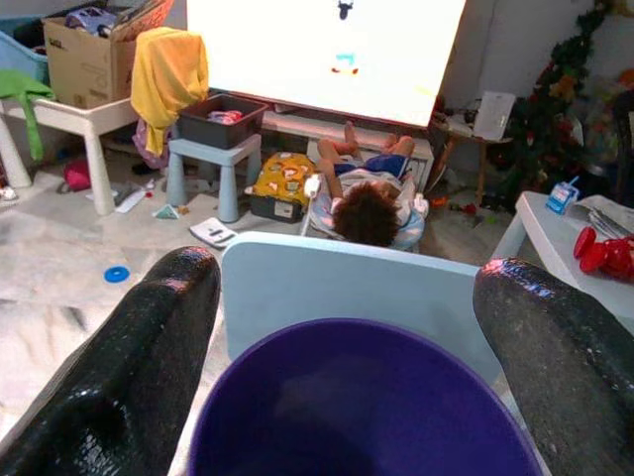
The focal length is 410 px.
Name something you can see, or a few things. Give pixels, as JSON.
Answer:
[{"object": "bin", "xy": [357, 398]}]

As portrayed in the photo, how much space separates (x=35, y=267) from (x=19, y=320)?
8.90 inches

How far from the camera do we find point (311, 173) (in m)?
1.658

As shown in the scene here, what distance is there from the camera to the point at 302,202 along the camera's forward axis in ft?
5.040

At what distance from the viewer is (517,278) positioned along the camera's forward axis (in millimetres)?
88

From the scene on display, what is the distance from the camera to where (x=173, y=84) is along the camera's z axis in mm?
1424

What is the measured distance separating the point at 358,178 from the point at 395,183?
0.135m

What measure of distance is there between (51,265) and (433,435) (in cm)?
125.7

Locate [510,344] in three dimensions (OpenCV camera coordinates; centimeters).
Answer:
(4.1, 2.3, 8.7)

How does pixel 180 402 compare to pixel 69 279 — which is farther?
pixel 69 279

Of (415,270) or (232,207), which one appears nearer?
(415,270)

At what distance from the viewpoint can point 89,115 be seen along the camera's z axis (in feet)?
4.273

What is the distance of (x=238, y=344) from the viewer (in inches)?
19.99

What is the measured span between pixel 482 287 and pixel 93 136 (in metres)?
1.518

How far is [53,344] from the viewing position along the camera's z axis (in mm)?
1015

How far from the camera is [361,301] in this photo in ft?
1.553

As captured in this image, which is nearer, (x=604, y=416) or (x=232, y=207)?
(x=604, y=416)

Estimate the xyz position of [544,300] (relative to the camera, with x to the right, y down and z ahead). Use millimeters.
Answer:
(43, 12, 77)
